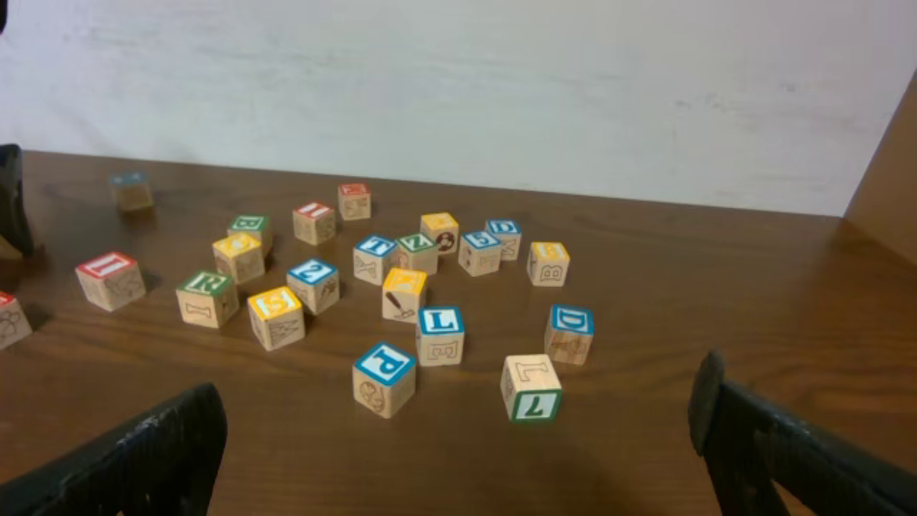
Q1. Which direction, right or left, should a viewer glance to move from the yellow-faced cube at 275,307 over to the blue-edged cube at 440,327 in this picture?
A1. Right.

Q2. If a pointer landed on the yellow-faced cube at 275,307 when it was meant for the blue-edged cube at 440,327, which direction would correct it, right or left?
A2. Right.

